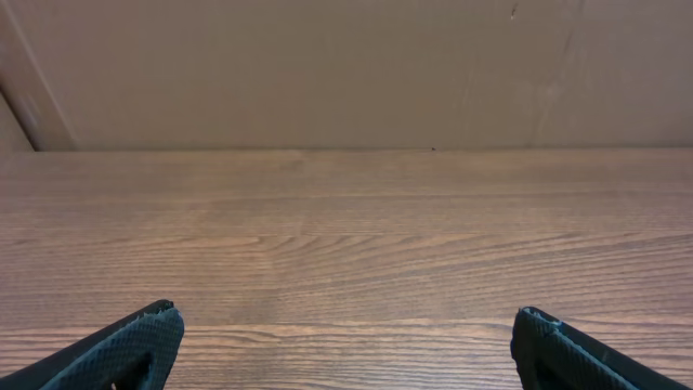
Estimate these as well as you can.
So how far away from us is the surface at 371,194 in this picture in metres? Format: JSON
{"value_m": 0.488}

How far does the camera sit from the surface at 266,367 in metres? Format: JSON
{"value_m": 0.262}

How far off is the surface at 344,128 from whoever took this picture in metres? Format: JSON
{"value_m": 0.602}

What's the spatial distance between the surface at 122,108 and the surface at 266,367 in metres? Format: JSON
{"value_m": 0.516}

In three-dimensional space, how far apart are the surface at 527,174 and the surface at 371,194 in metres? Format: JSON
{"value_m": 0.252}

